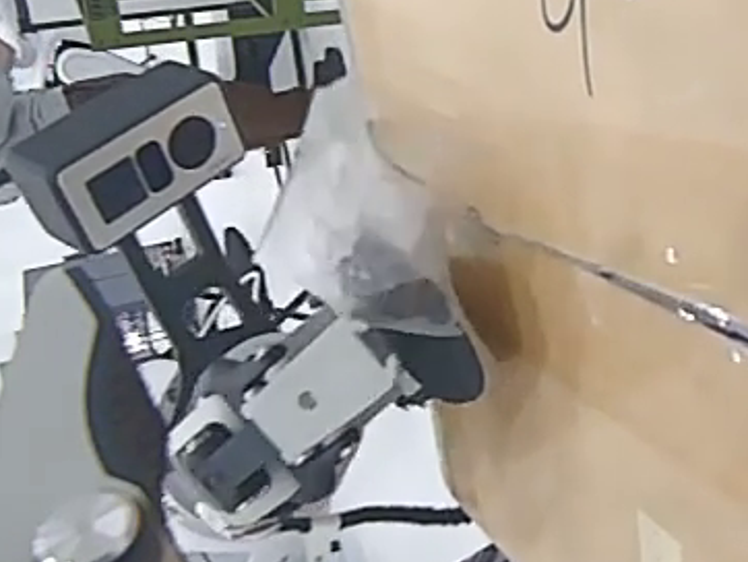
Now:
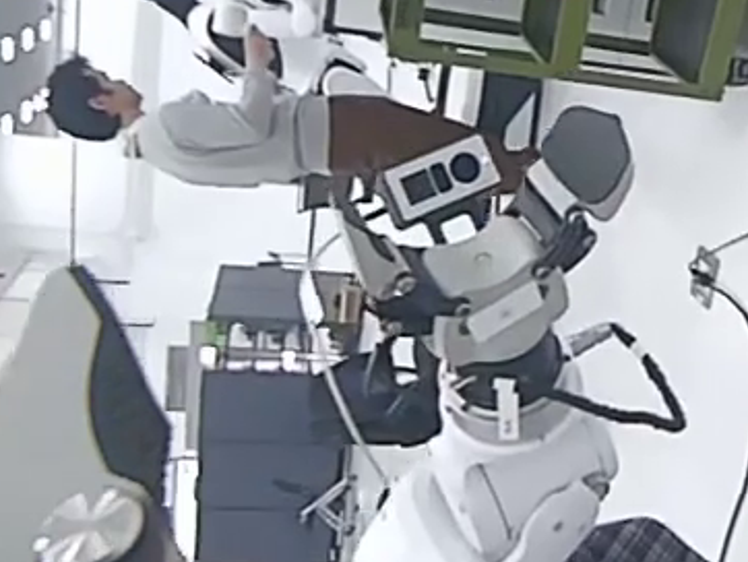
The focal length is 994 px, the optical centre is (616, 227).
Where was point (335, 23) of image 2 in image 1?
[32, 20]
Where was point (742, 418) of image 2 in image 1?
hidden
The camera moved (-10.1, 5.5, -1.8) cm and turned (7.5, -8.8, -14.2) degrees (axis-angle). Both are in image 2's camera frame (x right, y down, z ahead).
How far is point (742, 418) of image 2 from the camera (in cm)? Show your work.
In image 1: hidden, so can't triangulate
Estimated depth ≈ 203.4 cm
